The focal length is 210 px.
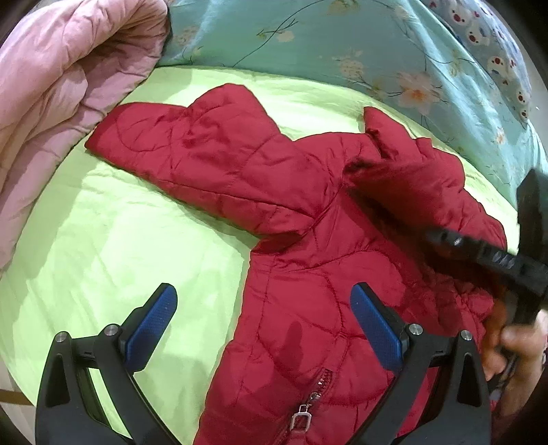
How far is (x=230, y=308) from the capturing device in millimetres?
192

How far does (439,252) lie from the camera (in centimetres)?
16.2

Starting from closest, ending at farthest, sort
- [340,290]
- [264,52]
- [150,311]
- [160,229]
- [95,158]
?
[150,311] < [340,290] < [160,229] < [95,158] < [264,52]

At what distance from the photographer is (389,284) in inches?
7.10

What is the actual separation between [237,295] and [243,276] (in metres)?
0.02

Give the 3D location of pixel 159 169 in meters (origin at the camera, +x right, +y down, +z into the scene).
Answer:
(-0.124, -0.063, 0.223)

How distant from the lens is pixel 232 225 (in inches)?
9.13

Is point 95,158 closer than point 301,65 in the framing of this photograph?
Yes

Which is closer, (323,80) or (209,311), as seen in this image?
(209,311)

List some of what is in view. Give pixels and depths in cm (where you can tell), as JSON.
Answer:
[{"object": "quilt", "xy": [62, 86]}, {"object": "bed", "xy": [120, 240], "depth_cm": 20.8}, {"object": "jacket", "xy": [308, 240], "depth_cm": 19.2}, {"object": "duvet", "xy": [343, 41]}]

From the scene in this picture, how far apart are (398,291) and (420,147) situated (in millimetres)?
288

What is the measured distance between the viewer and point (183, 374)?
0.495 ft

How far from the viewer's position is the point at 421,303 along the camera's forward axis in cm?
17.7

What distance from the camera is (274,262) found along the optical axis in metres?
0.19

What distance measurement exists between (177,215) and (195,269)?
67mm

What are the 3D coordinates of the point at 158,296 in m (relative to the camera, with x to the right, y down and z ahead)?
(-0.052, 0.036, 0.090)

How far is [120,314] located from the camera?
170mm

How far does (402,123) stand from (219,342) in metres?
0.48
